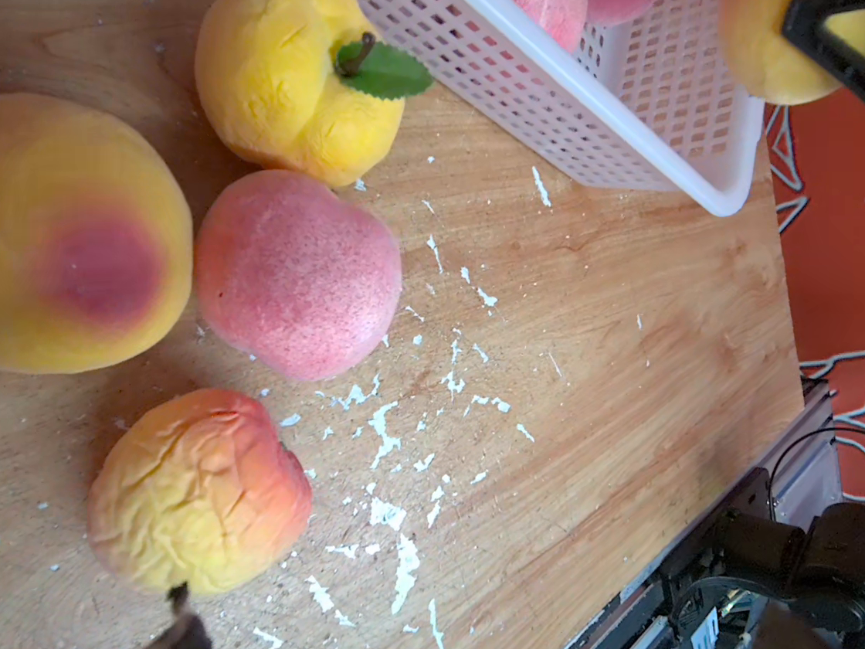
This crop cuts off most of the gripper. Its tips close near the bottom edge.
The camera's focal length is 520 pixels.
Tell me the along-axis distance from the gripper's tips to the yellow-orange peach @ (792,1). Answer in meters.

0.188

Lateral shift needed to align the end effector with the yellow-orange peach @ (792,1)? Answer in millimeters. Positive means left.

-134

